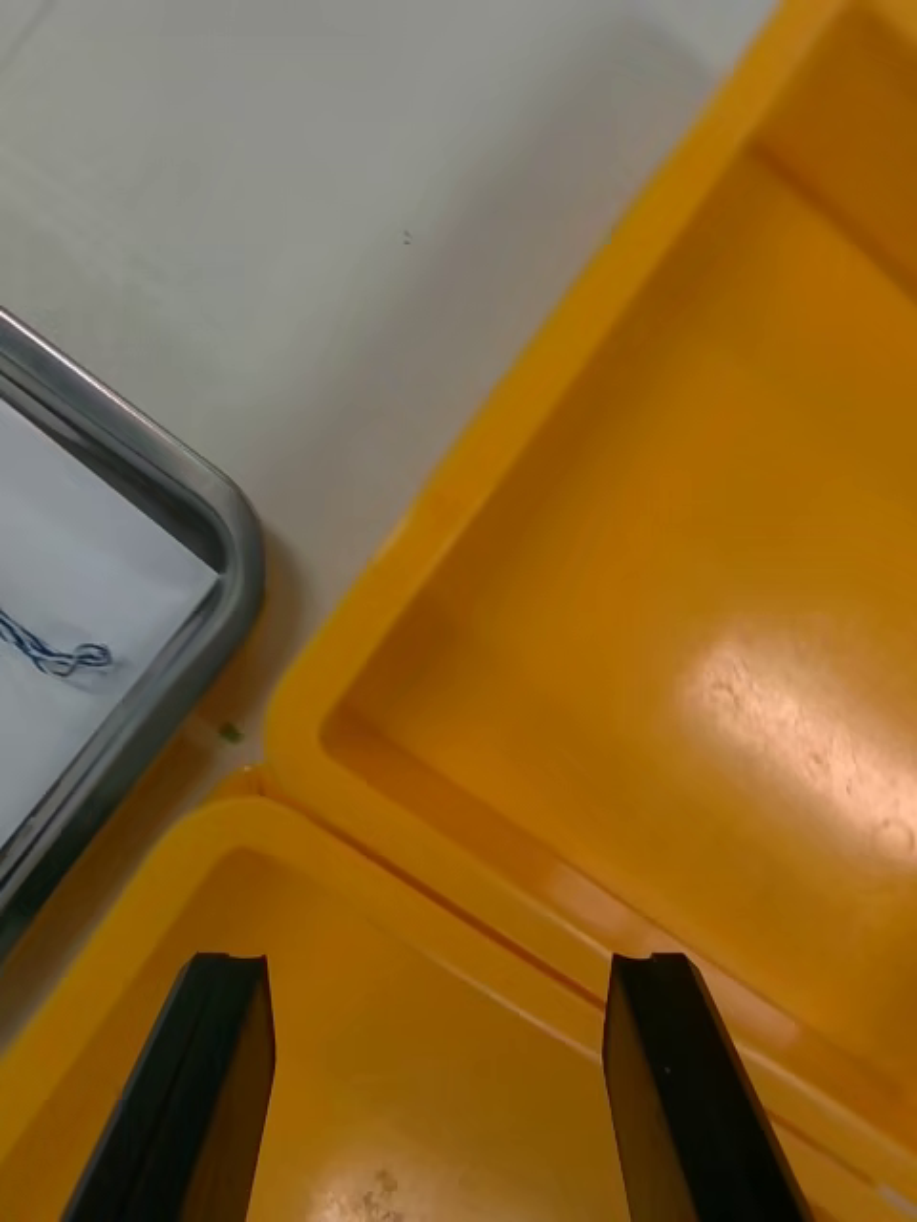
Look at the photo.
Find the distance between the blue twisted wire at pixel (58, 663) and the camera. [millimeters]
Close to 264 millimeters.
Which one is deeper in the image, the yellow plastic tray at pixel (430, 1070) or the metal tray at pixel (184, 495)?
The yellow plastic tray, by depth.
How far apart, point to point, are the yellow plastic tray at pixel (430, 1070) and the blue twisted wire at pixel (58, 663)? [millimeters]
Close to 209 millimeters.
